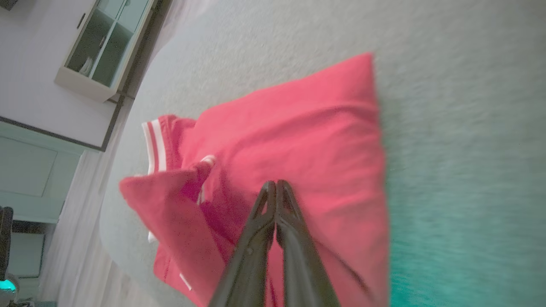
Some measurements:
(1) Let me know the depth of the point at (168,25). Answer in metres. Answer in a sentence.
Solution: The depth is 1.784 m.
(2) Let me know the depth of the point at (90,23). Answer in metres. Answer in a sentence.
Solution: The depth is 1.546 m.
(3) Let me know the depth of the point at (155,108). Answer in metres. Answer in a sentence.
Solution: The depth is 0.343 m.
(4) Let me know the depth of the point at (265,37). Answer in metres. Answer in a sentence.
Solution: The depth is 0.197 m.
